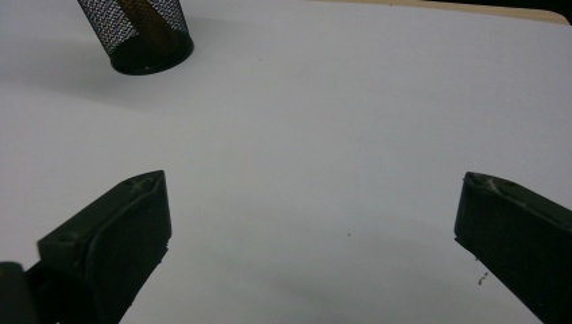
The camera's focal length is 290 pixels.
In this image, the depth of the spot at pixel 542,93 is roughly 22.2 cm.
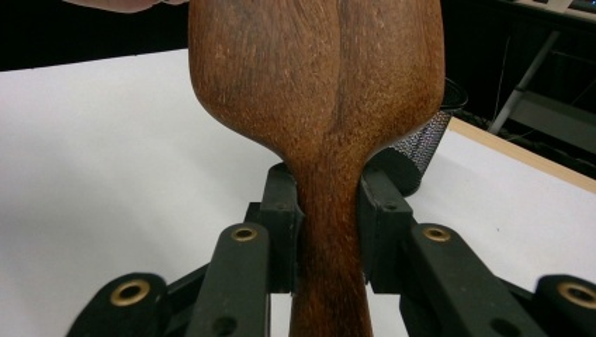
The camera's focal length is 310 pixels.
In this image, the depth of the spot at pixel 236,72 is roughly 7.8 cm.
